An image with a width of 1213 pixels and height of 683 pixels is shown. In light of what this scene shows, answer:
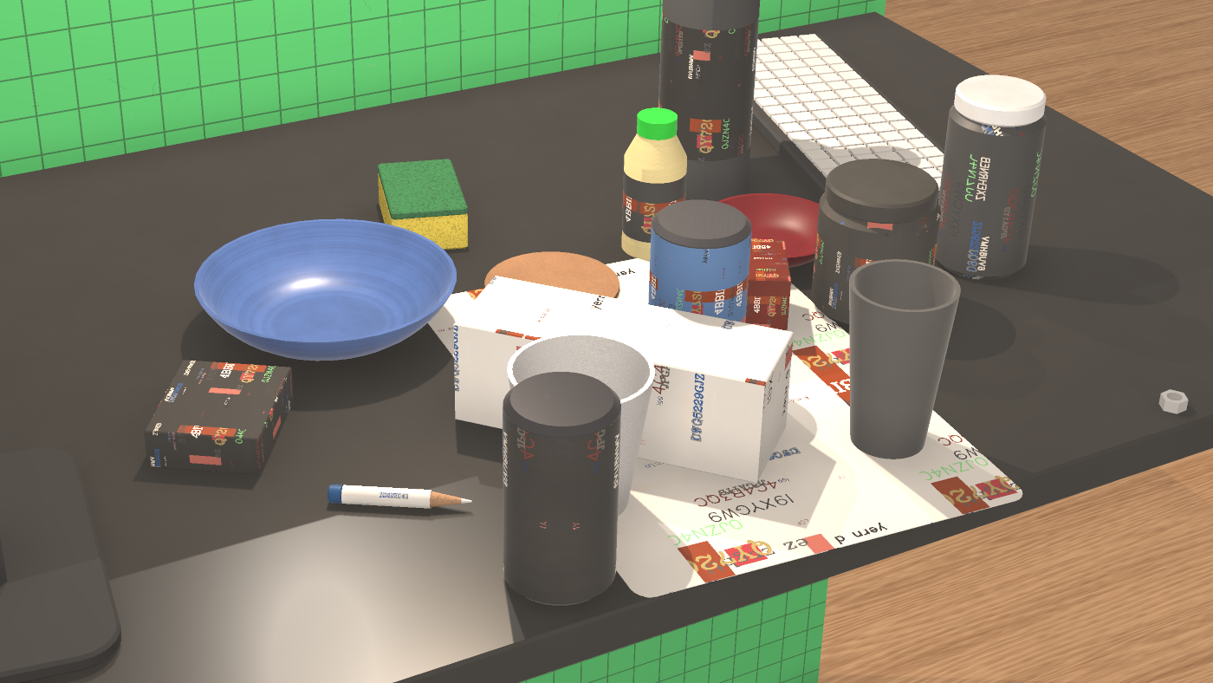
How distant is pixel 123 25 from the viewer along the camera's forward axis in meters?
1.599

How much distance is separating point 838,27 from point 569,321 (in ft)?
2.541

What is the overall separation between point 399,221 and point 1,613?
49.4 centimetres

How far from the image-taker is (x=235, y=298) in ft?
4.612

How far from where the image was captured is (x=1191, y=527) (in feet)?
8.957

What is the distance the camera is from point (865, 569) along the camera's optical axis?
8.620 feet

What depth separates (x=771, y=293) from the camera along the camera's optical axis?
138.2 centimetres

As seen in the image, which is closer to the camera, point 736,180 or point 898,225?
point 898,225

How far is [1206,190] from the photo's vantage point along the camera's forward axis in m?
3.674

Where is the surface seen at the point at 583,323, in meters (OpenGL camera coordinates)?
(-0.015, 0.011, -1.271)

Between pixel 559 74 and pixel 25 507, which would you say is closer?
pixel 25 507

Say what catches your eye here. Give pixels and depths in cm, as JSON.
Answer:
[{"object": "cup", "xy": [897, 352], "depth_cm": 122.7}, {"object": "box", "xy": [691, 356], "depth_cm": 123.8}]

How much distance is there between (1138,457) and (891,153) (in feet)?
1.392

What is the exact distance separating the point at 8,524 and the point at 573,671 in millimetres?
1106

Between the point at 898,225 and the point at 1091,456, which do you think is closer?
the point at 1091,456

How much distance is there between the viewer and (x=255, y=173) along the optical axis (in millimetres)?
1623

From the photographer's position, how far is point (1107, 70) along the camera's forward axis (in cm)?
417.4

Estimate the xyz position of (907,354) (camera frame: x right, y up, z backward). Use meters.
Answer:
(0.187, -0.008, -1.227)
